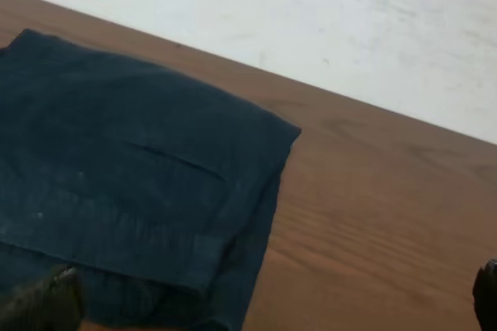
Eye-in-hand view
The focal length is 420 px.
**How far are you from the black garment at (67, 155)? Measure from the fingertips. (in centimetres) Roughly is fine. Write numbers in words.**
Twenty-four centimetres

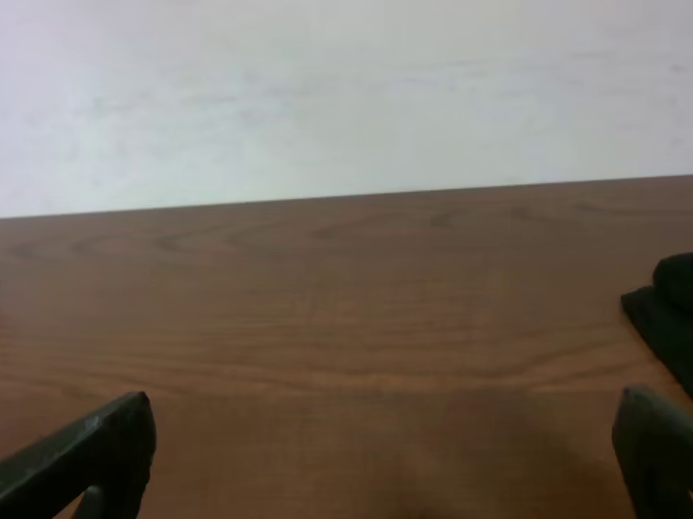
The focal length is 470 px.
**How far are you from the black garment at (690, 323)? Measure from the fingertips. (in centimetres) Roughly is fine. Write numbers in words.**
Thirty-three centimetres

